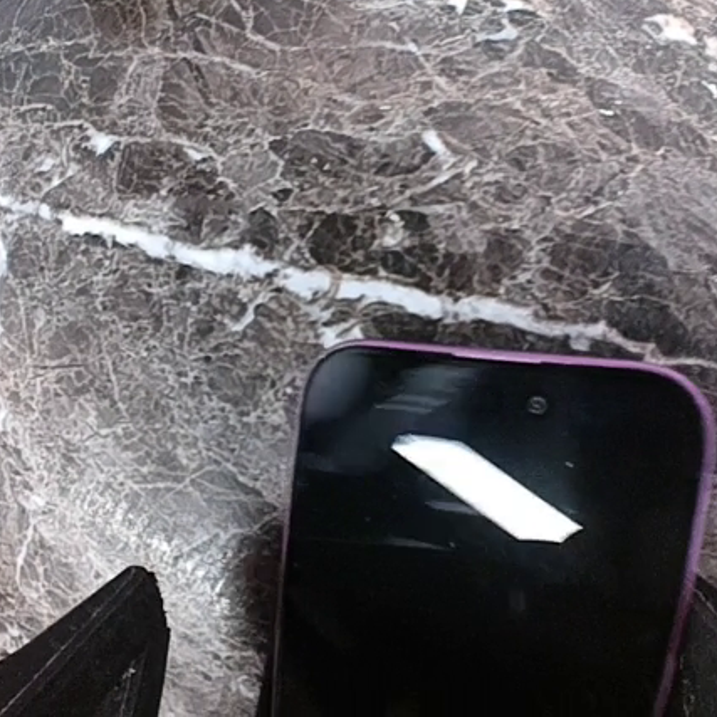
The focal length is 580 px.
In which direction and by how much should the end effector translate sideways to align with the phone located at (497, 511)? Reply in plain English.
Measured sideways from the fingers, the position of the phone located at (497, 511) is 1.6 cm to the right.

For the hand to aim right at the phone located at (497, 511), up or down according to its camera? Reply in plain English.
In the wrist camera image, pointing straight at the phone located at (497, 511) requires the gripper to move up.

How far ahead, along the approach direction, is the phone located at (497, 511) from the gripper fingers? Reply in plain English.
The approach depth from the fingertips to the phone located at (497, 511) is about 1.1 cm.

